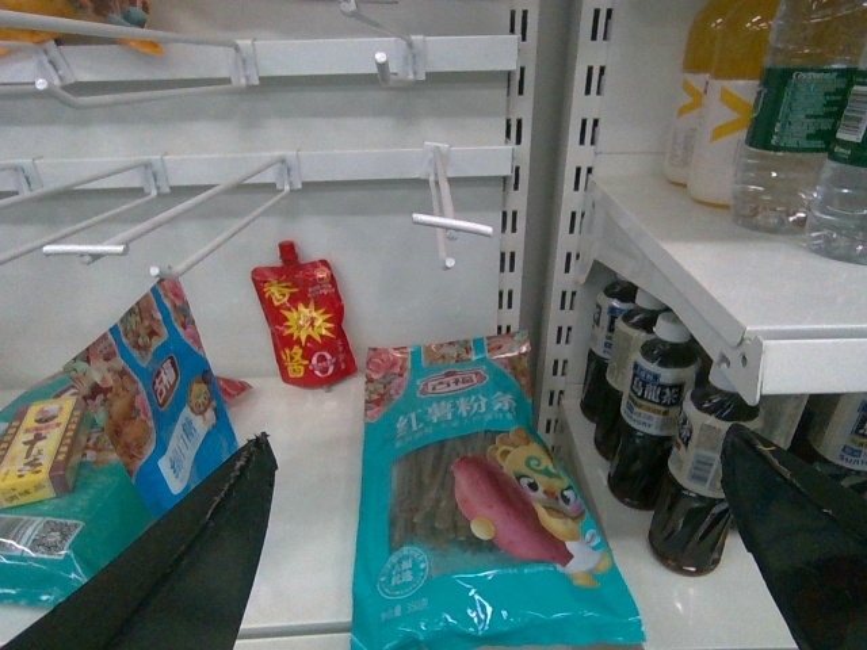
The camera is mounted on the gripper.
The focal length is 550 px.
Q1. How long does the red pouch measure from end to end (inches)?
A1. About 7.1 inches

Q2. Do you think the teal noodle packet or the red pouch is closer to the camera?
A2. The teal noodle packet

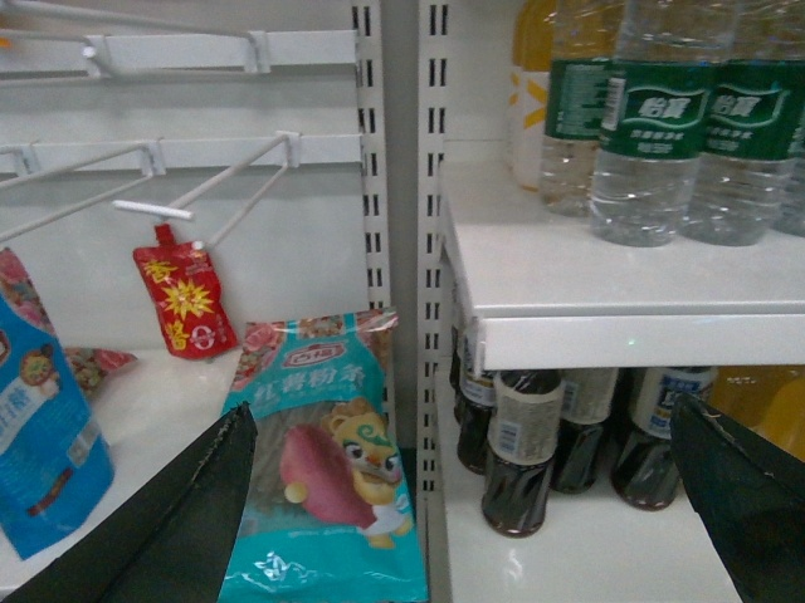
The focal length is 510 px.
Q3. Do you think the blue bag at pixel (39, 427) or the red pouch is closer to the camera?
A3. The blue bag

